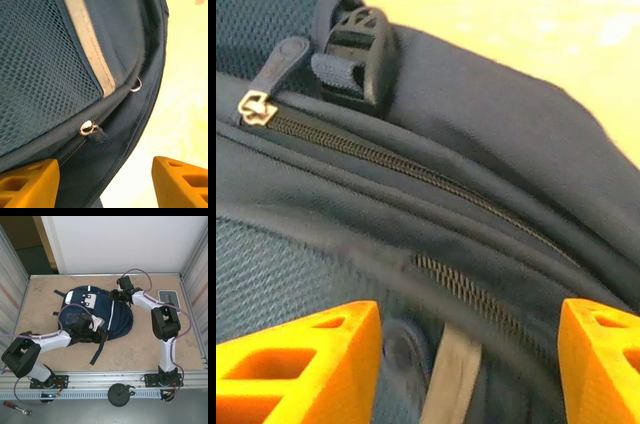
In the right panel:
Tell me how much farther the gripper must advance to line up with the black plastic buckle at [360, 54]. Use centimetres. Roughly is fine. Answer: 9 centimetres
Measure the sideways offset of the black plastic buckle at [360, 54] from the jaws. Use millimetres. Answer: left: 40 millimetres
